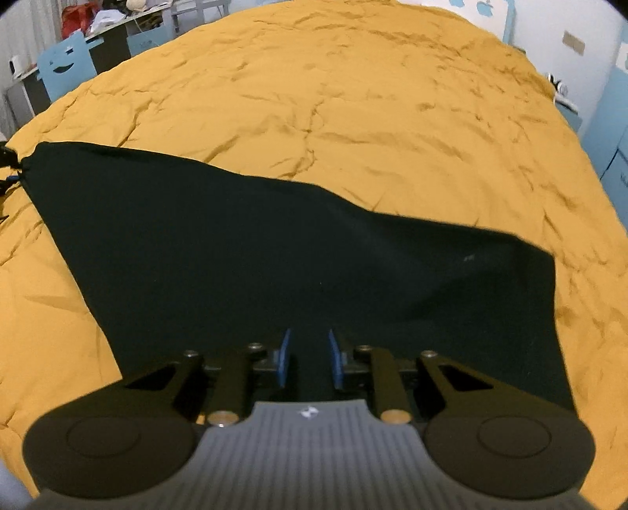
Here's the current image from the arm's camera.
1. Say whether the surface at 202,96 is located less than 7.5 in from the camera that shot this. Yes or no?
no
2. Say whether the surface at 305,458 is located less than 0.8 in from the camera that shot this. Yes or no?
no
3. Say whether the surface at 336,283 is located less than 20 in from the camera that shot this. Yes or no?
yes
